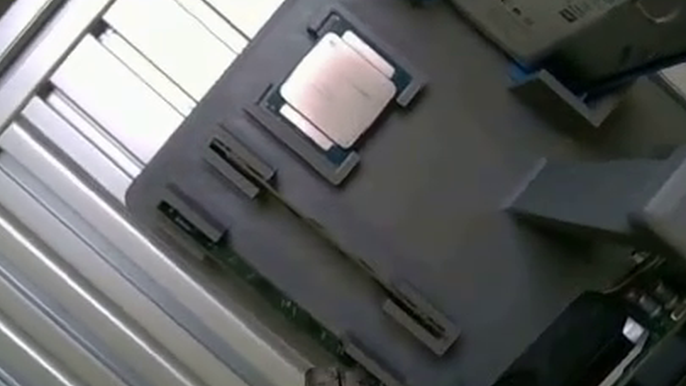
### Is the square silver processor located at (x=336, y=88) less than 8 cm wide from edge to edge? Reply YES or NO.
YES

### Tell me whether the grey holder tray located at (x=392, y=241) needs to go down or up in the image to reach the square silver processor.
up

